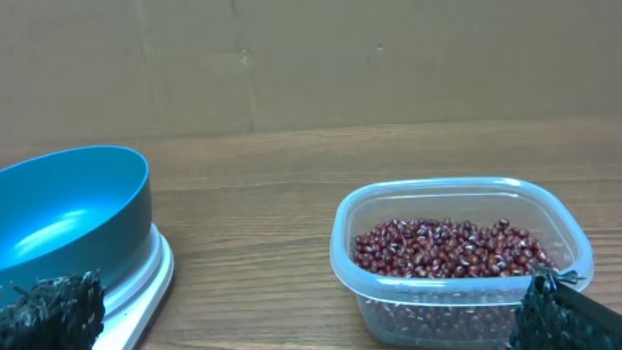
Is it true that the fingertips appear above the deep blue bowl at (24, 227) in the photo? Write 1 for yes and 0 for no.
0.
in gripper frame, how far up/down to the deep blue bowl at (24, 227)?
Go 6.2 in down.
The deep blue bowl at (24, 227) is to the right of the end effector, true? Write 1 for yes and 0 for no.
0
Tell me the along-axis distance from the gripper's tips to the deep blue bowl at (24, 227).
Around 9.3 in to go.
